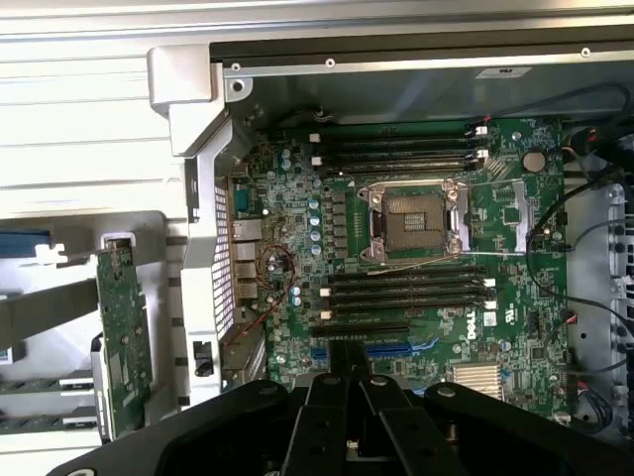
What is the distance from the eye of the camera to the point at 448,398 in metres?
0.102

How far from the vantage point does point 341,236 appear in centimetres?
35.7

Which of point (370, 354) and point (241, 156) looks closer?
point (241, 156)

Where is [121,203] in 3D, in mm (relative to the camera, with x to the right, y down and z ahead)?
(-190, -38, 377)

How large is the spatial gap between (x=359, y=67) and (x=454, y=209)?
190mm

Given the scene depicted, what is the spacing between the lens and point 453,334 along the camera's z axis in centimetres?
36.5

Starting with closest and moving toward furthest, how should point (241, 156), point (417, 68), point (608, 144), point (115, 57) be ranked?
1. point (417, 68)
2. point (241, 156)
3. point (608, 144)
4. point (115, 57)

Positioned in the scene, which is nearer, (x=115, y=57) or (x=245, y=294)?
(x=245, y=294)

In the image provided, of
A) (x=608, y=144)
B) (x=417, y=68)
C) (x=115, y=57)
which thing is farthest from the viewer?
(x=115, y=57)

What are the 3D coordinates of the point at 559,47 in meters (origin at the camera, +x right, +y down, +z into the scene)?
(0.135, -0.109, 0.215)

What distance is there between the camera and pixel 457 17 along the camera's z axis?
0.370m

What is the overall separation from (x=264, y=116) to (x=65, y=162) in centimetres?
21.7

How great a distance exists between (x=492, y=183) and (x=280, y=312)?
23.0 cm

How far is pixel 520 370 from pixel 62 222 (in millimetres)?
458

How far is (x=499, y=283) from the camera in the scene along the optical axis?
14.29 inches

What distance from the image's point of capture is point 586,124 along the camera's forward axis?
359mm

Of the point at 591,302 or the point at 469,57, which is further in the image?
the point at 591,302

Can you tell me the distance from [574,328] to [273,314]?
0.948 feet

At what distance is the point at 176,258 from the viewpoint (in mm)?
380

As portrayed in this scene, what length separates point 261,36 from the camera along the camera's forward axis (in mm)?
373

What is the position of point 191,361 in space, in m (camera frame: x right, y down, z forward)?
(-0.068, 0.065, 0.212)

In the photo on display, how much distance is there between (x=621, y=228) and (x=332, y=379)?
1.191 feet

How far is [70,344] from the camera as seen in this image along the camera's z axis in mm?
372
